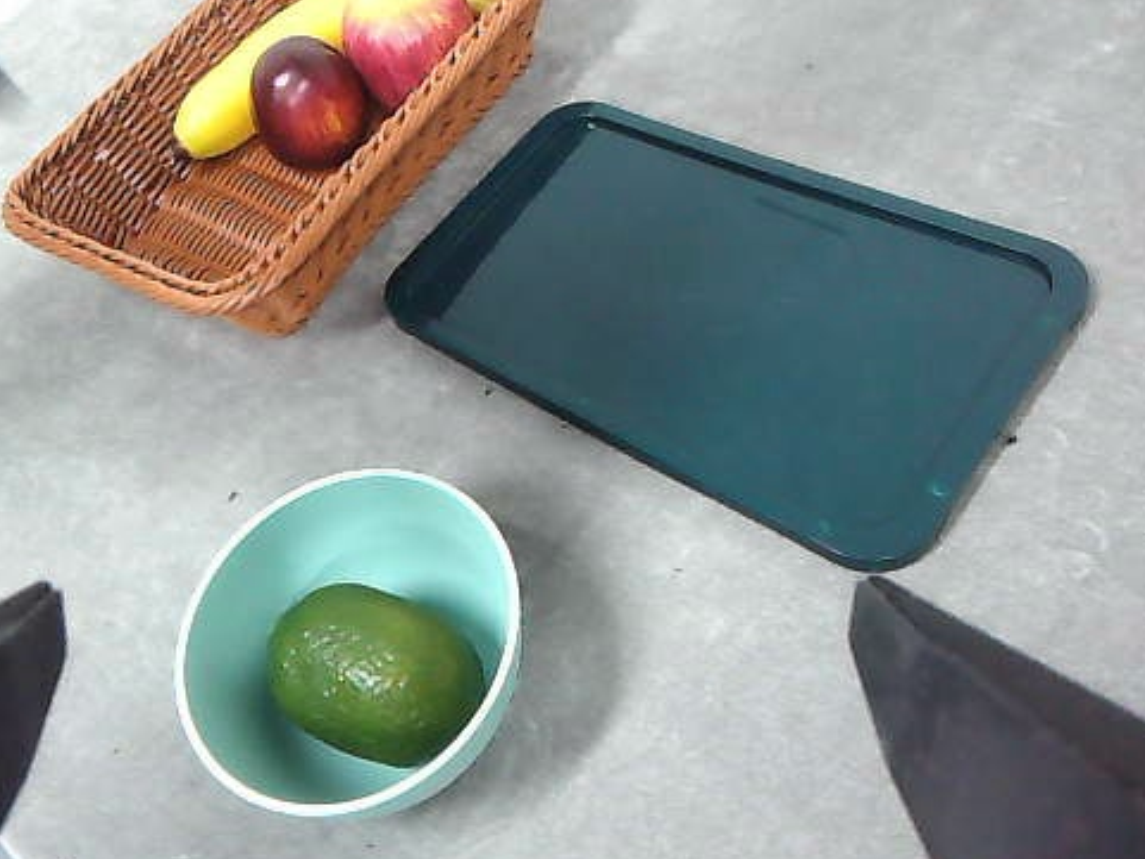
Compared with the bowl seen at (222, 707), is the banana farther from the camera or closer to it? farther
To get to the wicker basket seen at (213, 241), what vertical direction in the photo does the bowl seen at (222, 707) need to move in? up
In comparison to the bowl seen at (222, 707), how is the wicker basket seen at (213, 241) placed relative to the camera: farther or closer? farther
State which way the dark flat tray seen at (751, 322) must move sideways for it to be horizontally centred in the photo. left
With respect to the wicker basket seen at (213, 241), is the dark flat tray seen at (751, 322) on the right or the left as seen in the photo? right
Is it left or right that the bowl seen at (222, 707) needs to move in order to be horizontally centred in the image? right
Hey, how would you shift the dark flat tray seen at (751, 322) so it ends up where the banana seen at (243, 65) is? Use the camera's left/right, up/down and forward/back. 23.7 cm to the left, then 14.3 cm up, then 13.2 cm forward
